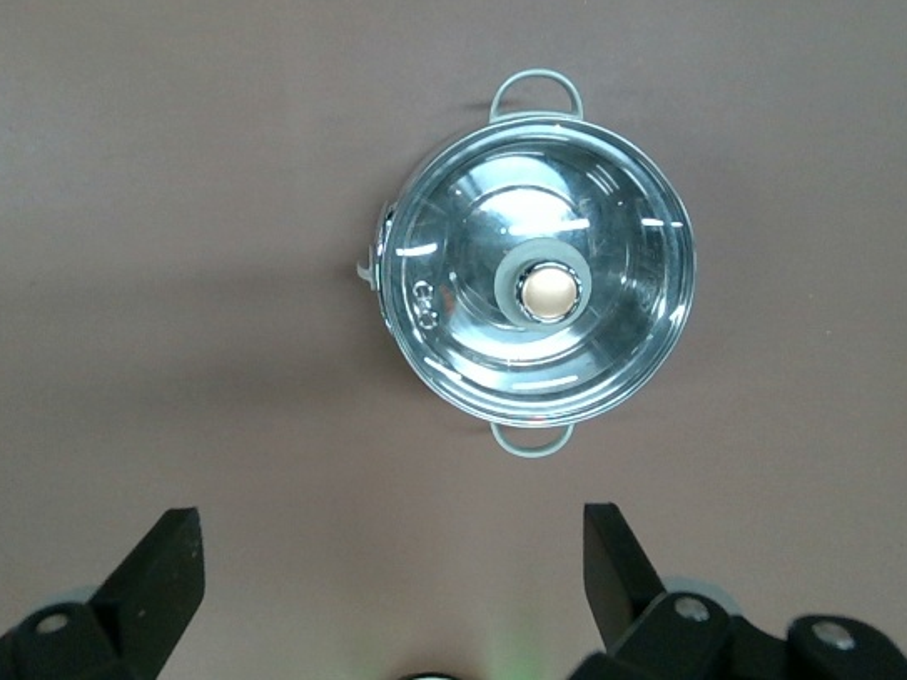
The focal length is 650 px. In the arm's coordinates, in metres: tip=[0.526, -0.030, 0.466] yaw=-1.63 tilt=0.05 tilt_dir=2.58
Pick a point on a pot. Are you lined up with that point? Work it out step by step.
Pot: at (530, 271)
Spot straight below the gripper: (430, 278)
Gap right in the picture ≈ 0.072 m
Gap up in the picture ≈ 0.019 m
Picture right, in the arm's axes = (cos(yaw), sin(yaw)) = (cos(-1.63), sin(-1.63)) = (-0.059, -0.998)
Picture up, in the arm's axes = (-sin(yaw), cos(yaw)) = (0.998, -0.059)
Move = gap right × picture right + gap up × picture up = 0.072 × (-0.059, -0.998) + 0.019 × (0.998, -0.059) = (0.015, -0.073) m
Goal = tip + move = (0.526, -0.030) + (0.015, -0.073) = (0.541, -0.103) m
Distance to move = √(0.015² + (-0.073)²) = 0.075 m
Lined up (within 0.02 m)? 0.075 ≥ 0.02, so no
